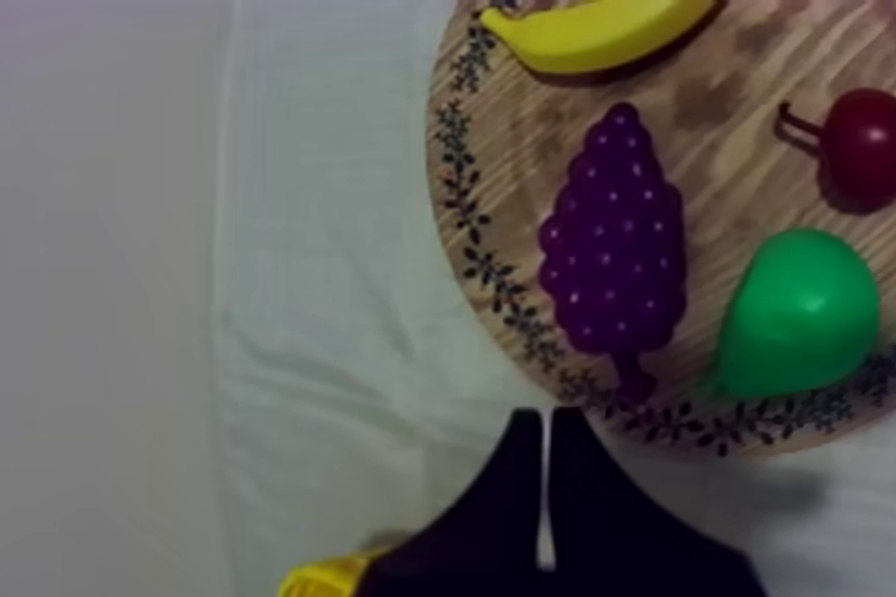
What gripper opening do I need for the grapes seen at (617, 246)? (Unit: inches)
2.5 inches
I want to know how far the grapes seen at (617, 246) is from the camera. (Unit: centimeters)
26.6 centimeters
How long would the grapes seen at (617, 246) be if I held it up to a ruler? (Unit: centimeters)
12.0 centimeters
